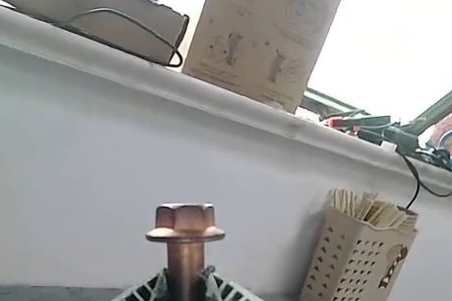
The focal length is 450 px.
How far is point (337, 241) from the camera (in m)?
0.606
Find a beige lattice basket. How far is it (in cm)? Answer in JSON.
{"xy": [358, 258], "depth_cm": 59.8}
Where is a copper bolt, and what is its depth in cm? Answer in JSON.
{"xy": [184, 226], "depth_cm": 11.7}
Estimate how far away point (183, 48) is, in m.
0.494
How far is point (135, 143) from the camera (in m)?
0.477
